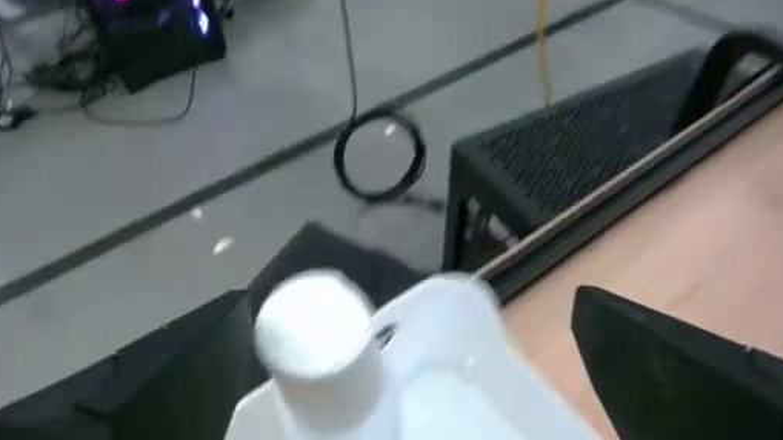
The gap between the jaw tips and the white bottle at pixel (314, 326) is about 2.1 cm.
